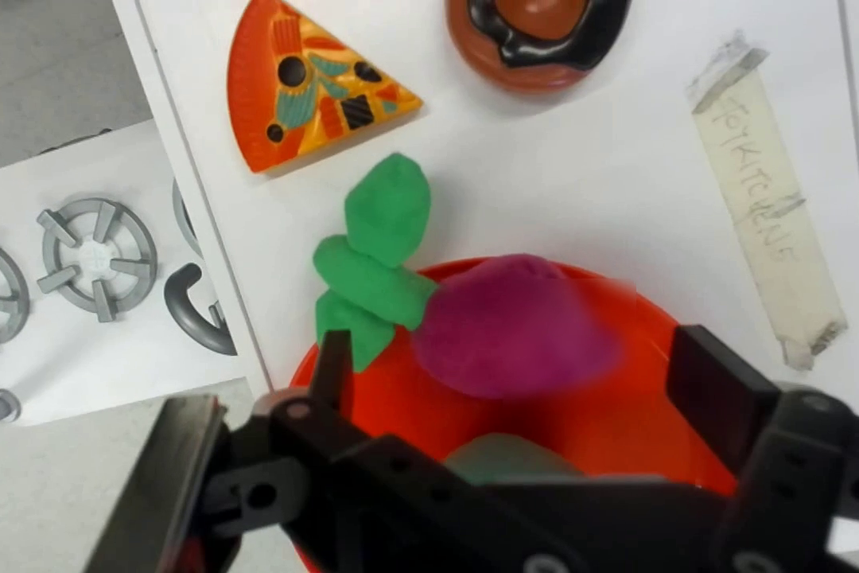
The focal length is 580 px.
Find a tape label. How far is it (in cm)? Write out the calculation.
Pixel: (771, 215)
Edges: (719, 49), (812, 364)
Size in the image = √((812 − 719)² + (364 − 49)²) = 328 px
True size ≈ 12.4 cm
Depth = focal length × true size / size in the image = 580 × 12.4 / 328 = 21.9 cm
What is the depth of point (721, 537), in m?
0.074
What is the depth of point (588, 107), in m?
0.217
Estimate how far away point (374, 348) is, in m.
0.220
